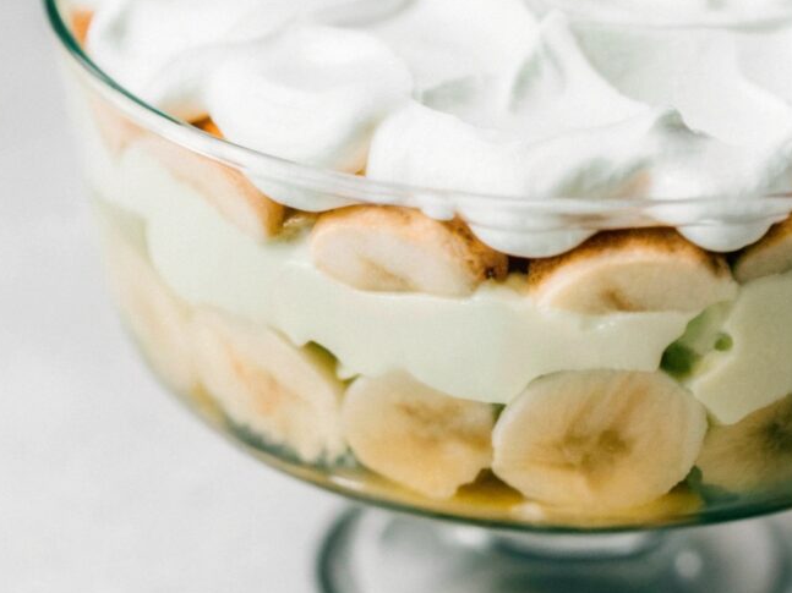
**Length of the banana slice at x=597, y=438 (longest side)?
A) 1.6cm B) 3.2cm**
B) 3.2cm

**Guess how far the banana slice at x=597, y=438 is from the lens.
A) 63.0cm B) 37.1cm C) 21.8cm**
B) 37.1cm

